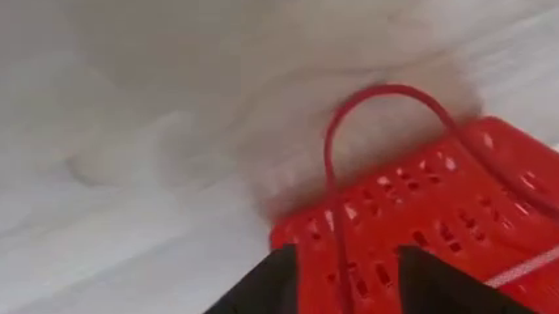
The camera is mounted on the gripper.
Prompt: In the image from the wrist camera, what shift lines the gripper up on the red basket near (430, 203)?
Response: 0.030 m right and 0.002 m up should do it.

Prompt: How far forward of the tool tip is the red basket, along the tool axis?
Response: I'd say 0.033 m.

